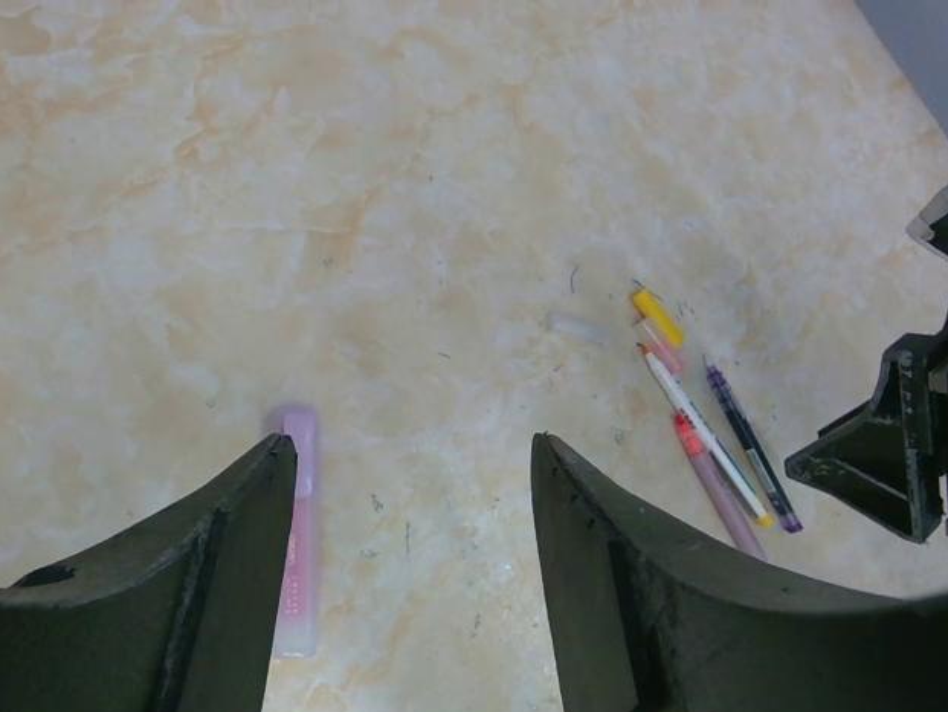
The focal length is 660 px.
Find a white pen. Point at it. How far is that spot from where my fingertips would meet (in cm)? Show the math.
Where the fingertips would meet: pixel (412, 452), depth ≈ 14.9 cm
White pen: pixel (664, 378), depth ≈ 40.7 cm
Ahead = object depth - fingertip depth = 40.7 - 14.9 = 25.8 cm
Right of the fingertips ≈ 15.6 cm
Down from the fingertips ≈ -1.2 cm
Total distance = √(ahead² + right² + down²) = √(25.8² + 15.6² + (-1.2)²) = 30.2 cm
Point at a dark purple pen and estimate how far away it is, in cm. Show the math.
Location: (741, 427)
Edge pixels: (706, 359), (795, 532)
Apparent span = √((795 - 706)² + (532 - 359)²) = 195 px
Physical span ≈ 12.1 cm
Depth = focal length × physical span / apparent span = 660 × 12.1 / 195 = 41.0 cm
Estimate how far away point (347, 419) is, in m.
0.35
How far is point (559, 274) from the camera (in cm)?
41.2
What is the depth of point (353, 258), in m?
0.37
